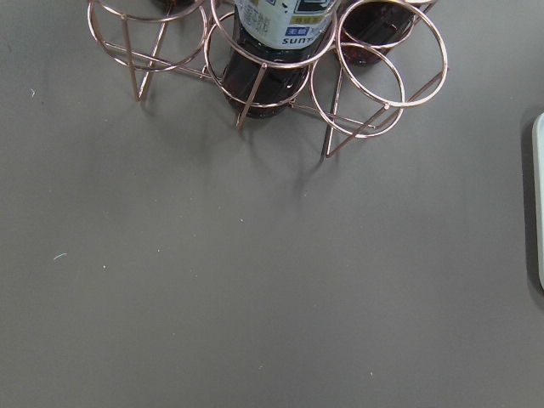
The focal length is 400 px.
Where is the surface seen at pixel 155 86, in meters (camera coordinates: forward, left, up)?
(0.350, 0.104, 0.106)

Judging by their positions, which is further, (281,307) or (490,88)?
(490,88)

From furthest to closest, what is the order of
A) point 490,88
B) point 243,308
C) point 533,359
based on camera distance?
point 490,88
point 533,359
point 243,308

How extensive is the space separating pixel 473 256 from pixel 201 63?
0.326 m

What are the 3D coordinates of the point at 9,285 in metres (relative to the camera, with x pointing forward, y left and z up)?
(0.294, 0.196, -0.059)

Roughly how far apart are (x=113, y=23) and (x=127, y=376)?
299 mm

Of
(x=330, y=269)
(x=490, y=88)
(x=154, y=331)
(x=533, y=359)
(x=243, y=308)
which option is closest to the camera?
(x=154, y=331)

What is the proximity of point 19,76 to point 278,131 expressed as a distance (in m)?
0.222

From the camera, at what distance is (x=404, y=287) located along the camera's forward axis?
0.372 meters

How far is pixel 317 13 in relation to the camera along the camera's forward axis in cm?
23.7

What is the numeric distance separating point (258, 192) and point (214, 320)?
116 millimetres

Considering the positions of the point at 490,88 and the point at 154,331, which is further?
the point at 490,88

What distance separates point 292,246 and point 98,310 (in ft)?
0.546

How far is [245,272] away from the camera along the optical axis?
1.113 ft

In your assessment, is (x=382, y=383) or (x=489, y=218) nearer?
(x=382, y=383)

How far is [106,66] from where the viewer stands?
343 mm

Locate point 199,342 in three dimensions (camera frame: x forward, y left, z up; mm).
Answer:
(319, 59, -110)

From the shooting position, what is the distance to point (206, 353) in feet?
1.047

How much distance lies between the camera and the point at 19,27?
33.1 cm

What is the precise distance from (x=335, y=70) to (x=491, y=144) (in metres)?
0.192

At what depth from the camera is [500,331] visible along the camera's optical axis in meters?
0.388

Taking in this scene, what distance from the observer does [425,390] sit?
1.174 feet

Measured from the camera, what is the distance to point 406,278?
0.375 m
